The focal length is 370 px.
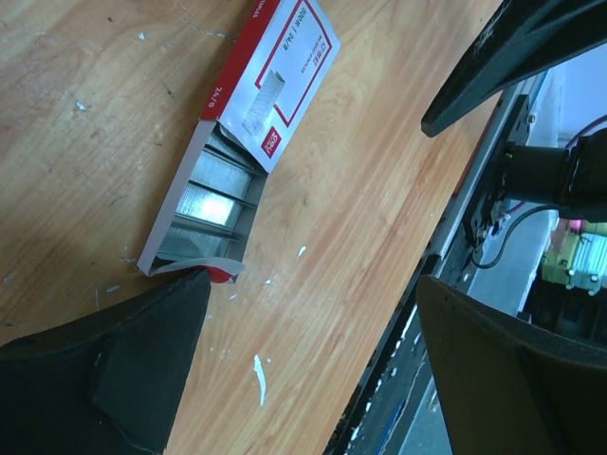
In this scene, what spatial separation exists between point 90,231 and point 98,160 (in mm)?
22

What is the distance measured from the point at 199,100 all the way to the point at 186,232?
0.161 feet

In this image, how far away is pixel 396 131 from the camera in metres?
0.246

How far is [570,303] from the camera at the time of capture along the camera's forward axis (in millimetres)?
2966

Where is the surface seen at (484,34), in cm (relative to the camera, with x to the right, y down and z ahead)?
(4.9, -5.5, 10.3)

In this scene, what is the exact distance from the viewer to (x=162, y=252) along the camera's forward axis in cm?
13.3

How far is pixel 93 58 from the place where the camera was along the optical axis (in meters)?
0.106

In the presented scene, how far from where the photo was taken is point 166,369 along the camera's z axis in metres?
0.109

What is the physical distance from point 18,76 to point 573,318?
3.564 metres

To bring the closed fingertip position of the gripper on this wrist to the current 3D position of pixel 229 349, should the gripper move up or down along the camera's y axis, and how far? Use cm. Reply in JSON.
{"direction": "down", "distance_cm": 3.7}

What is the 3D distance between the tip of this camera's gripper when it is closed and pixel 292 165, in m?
0.059

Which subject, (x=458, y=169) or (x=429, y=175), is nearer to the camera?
(x=429, y=175)

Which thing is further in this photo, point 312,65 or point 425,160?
point 425,160

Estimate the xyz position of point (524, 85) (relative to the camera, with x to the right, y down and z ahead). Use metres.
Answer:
(0.268, -0.181, 0.457)

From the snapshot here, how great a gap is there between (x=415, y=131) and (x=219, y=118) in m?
0.177

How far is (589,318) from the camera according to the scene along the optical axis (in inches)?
110.04

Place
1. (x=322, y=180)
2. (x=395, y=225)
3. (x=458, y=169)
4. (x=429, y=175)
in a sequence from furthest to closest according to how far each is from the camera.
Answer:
1. (x=458, y=169)
2. (x=429, y=175)
3. (x=395, y=225)
4. (x=322, y=180)

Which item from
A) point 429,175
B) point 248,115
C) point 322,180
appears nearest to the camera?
point 248,115

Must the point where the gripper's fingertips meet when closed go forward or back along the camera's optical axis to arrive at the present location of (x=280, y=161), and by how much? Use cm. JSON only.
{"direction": "forward", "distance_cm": 2.3}

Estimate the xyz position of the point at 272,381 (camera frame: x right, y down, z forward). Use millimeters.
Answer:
(-20, 83, 204)

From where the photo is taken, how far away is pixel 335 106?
0.193m

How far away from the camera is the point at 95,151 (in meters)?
0.112

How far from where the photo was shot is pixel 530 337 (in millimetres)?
82

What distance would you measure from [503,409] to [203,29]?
0.144 m

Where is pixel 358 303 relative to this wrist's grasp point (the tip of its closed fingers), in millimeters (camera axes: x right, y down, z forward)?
(34, 32, 107)

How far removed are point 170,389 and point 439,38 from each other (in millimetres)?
276

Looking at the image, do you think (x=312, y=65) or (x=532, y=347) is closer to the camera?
(x=532, y=347)
